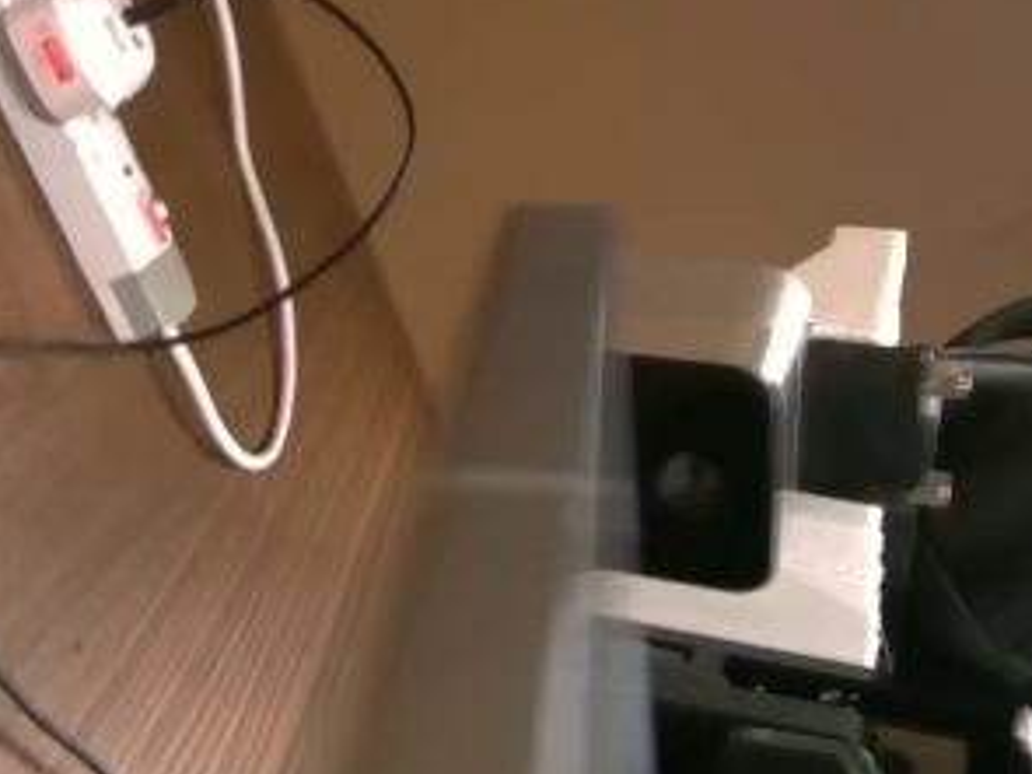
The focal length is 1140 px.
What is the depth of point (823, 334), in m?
0.145
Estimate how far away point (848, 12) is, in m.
0.806
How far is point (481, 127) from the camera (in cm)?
86.0
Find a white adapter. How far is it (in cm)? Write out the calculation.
Position in the image: (12, 1)
Opposite edges: (9, 120), (153, 48)
Size in the image = √((153 - 9)² + (120 - 48)²) = 161 px
Actual size ≈ 6.7 cm
Distance from the camera = focal length · actual size / size in the image = 1140 · 6.7 / 161 = 47.4 cm
